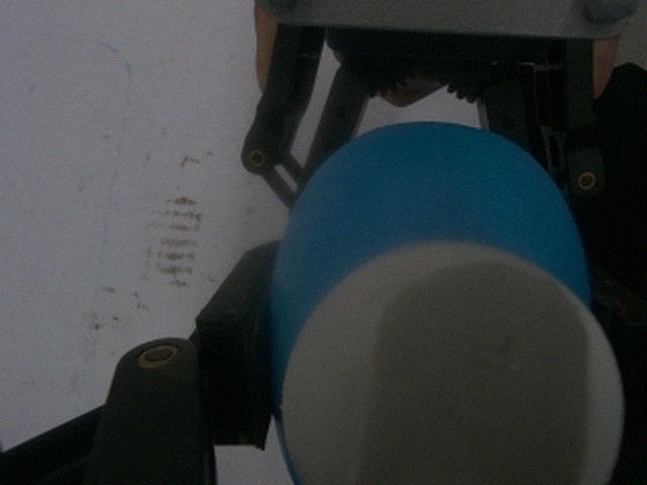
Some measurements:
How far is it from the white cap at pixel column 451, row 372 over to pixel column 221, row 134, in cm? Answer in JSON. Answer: {"estimate_cm": 33.9}
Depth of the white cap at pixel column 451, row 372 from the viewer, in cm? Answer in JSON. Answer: {"estimate_cm": 5.6}
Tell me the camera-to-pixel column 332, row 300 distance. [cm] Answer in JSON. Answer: {"estimate_cm": 6.2}
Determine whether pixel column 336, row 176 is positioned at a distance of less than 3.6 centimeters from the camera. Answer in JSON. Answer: {"estimate": false}
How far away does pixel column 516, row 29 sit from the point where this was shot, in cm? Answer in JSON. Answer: {"estimate_cm": 7.4}
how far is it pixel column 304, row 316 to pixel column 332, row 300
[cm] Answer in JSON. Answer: {"estimate_cm": 1.1}
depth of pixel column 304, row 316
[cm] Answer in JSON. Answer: {"estimate_cm": 7.2}
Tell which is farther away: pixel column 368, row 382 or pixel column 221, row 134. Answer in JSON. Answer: {"estimate": "pixel column 221, row 134"}
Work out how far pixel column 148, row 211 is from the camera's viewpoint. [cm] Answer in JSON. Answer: {"estimate_cm": 37.0}
